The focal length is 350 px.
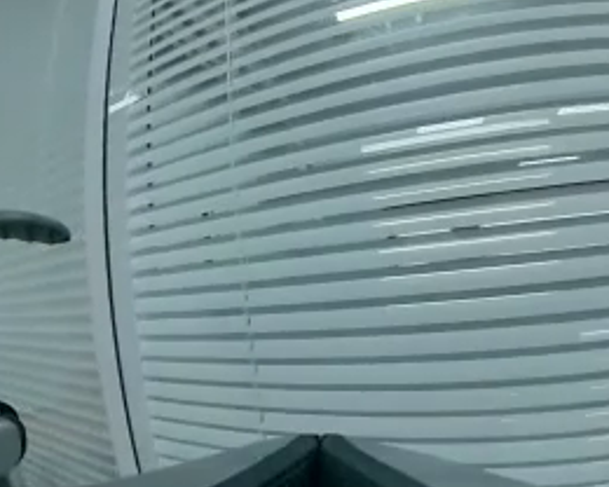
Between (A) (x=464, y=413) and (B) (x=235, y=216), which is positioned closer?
(A) (x=464, y=413)

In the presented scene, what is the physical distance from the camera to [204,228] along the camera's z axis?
12.03 inches

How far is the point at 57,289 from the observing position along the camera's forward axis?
397mm

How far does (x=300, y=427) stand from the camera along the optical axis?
0.845 feet

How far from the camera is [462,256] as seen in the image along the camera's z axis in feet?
0.717

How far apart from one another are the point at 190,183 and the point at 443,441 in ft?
0.969

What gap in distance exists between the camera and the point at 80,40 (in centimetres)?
41.8

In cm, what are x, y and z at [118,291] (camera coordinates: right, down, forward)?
(-19.5, 4.8, 34.6)

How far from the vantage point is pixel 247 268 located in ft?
0.937

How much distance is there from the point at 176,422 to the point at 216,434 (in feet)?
0.162

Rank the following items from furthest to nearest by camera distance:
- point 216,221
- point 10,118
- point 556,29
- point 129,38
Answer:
point 10,118, point 129,38, point 216,221, point 556,29

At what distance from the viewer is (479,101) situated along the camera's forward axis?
0.218 m

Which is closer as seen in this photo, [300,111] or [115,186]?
[300,111]

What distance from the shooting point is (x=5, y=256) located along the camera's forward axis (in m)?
0.468

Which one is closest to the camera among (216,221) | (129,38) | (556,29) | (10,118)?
(556,29)

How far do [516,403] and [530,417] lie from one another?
1.4 cm

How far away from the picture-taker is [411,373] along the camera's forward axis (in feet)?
0.742

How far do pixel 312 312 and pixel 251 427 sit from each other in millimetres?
117

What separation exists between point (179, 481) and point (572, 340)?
23.1 centimetres

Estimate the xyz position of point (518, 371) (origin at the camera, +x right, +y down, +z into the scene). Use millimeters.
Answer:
(139, 81, 197)

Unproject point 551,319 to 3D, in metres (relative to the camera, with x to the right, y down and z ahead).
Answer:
(0.156, 0.046, 0.191)

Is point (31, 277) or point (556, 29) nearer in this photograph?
point (556, 29)

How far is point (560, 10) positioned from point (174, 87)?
338 mm
